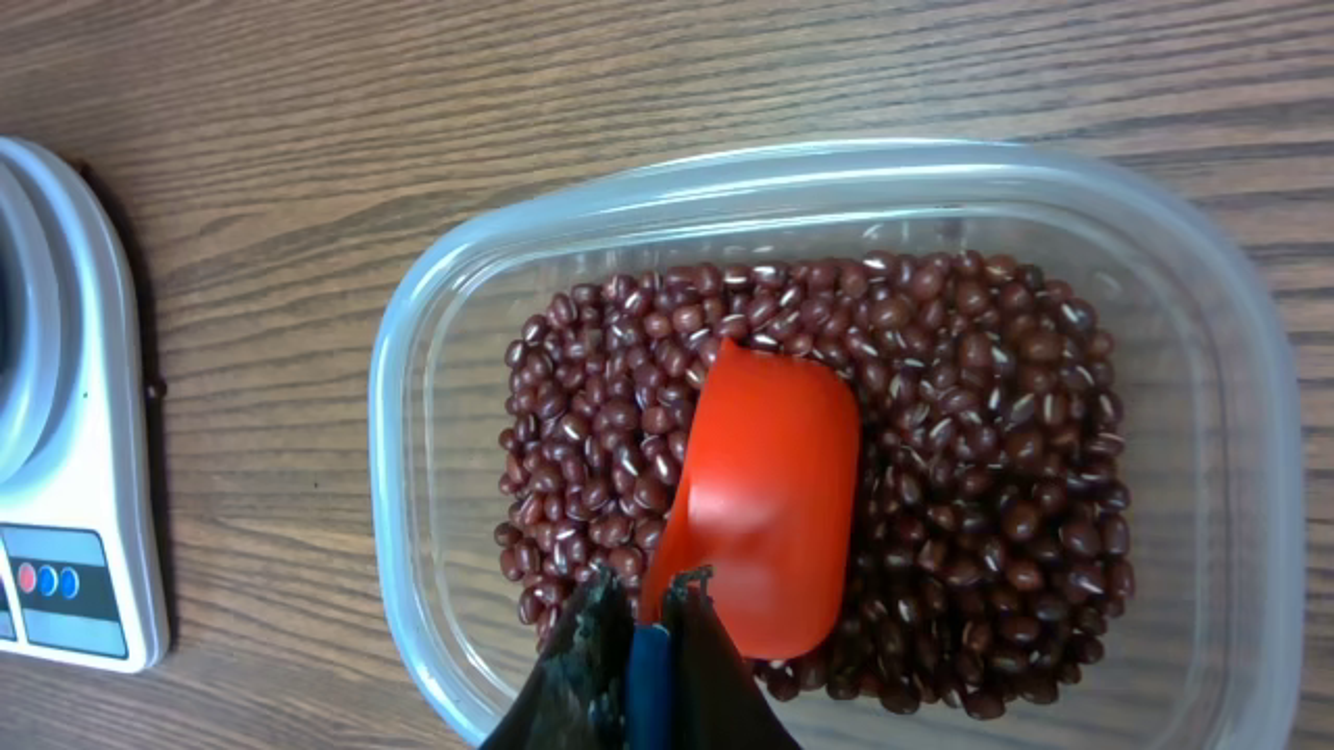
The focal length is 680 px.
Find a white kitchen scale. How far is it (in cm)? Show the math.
Position in the image: (80, 576)
Edges: (84, 182), (84, 665)
Apparent size = 665 - 182 = 483 px
Physical size ~ 19.8 cm
Distance from the camera = focal length * physical size / apparent size = 680 * 19.8 / 483 = 27.9 cm
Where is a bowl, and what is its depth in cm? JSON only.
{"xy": [1189, 688], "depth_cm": 15.7}
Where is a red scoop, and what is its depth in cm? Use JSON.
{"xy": [761, 511], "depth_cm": 11.7}
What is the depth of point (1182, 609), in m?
0.156
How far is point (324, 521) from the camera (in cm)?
24.8
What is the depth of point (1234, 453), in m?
0.150
